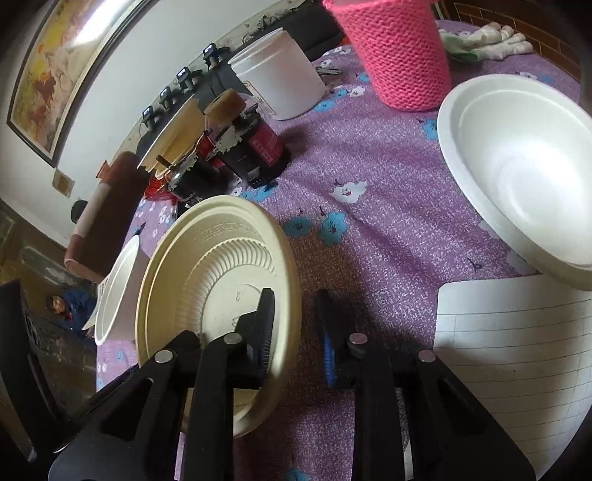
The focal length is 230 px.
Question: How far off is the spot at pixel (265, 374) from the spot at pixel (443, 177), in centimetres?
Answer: The 3D distance between the spot at pixel (443, 177) and the spot at pixel (265, 374) comes to 14.0 centimetres.

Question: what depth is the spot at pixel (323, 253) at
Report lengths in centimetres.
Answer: Judging by eye, the spot at pixel (323, 253) is 13.8 centimetres from the camera.

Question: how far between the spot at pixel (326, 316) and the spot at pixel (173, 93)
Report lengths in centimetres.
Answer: The distance separating the spot at pixel (326, 316) and the spot at pixel (173, 93) is roughly 154.1 centimetres.

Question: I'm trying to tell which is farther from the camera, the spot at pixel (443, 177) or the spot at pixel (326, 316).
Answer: In terms of distance to the camera, between the spot at pixel (443, 177) and the spot at pixel (326, 316) the larger belongs to the spot at pixel (443, 177).

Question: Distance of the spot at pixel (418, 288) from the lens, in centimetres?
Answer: The image puts the spot at pixel (418, 288) at a depth of 9.7 centimetres.

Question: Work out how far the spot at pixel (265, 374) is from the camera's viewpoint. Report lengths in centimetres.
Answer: The image puts the spot at pixel (265, 374) at a depth of 7.0 centimetres.

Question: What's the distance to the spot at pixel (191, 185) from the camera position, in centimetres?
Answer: The camera is separated from the spot at pixel (191, 185) by 22.4 centimetres.

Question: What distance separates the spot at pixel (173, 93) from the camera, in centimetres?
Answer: Seen from the camera, the spot at pixel (173, 93) lies at a depth of 104.6 centimetres.

